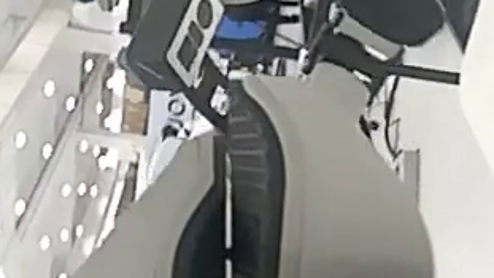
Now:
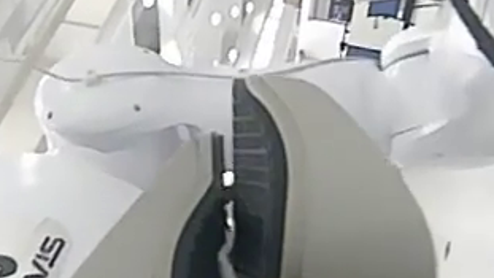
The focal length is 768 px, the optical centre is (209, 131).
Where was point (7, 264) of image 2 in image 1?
out of view
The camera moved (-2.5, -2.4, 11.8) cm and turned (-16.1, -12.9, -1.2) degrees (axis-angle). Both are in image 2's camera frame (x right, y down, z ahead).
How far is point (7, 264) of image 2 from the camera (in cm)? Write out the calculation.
Same point in image 1: out of view, so can't triangulate
Depth by eye ≈ 41.9 cm
